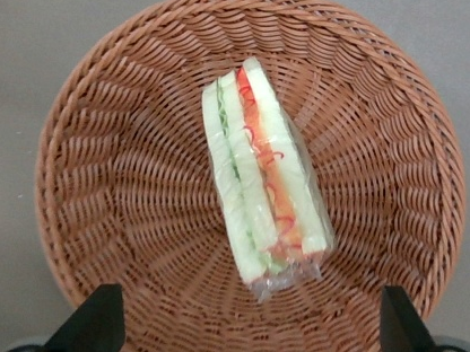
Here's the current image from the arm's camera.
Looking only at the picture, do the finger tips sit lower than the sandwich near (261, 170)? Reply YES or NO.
YES
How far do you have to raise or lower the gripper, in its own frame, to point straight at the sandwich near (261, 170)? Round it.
up by 3 cm
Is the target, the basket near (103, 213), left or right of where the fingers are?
left
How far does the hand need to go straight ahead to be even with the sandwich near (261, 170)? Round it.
9 cm
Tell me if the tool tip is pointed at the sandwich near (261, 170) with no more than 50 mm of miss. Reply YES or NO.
YES
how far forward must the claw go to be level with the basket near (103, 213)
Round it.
17 cm
